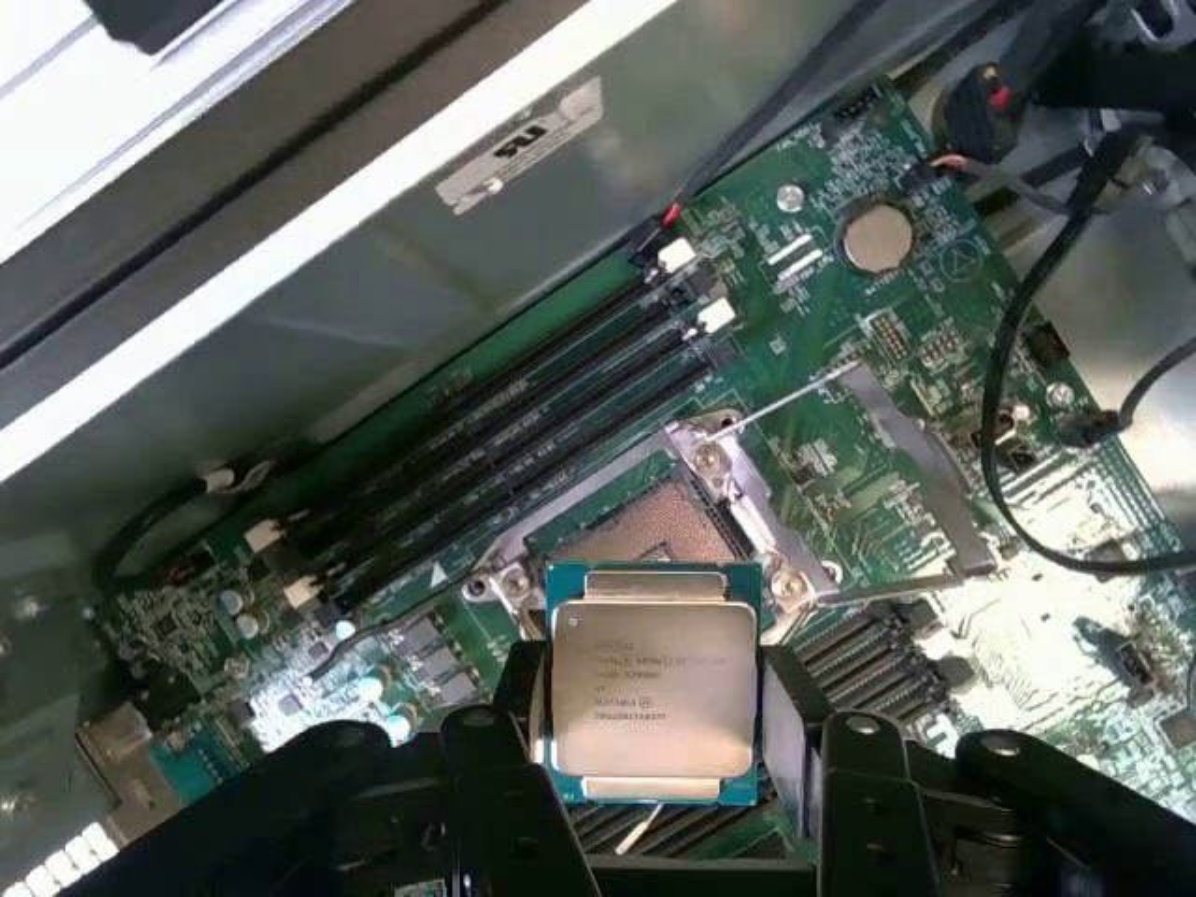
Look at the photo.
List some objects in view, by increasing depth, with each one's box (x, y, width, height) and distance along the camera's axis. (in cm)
1. metal CPU socket: [551, 572, 208, 220], 14.0 cm
2. black cable: [92, 478, 115, 116], 18.7 cm
3. black cable: [1118, 336, 78, 94], 19.0 cm
4. black cable: [949, 157, 122, 60], 19.3 cm
5. black RAM slot: [886, 691, 60, 36], 22.7 cm
6. black RAM slot: [854, 678, 65, 36], 22.7 cm
7. black cable: [974, 144, 115, 73], 23.3 cm
8. black RAM slot: [335, 331, 349, 233], 23.4 cm
9. green motherboard: [99, 88, 1097, 731], 23.5 cm

